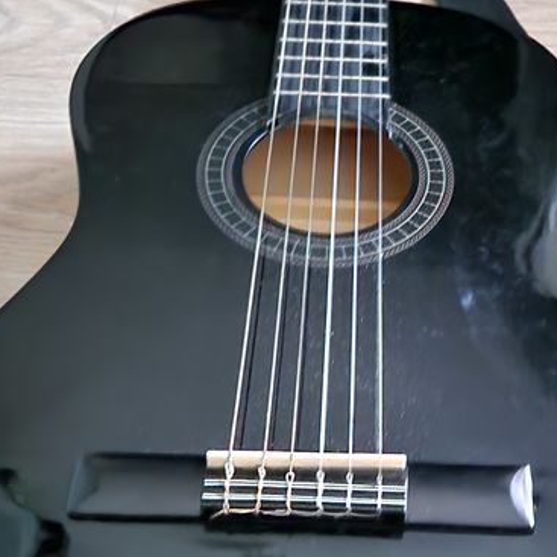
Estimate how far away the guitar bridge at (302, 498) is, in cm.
40.6
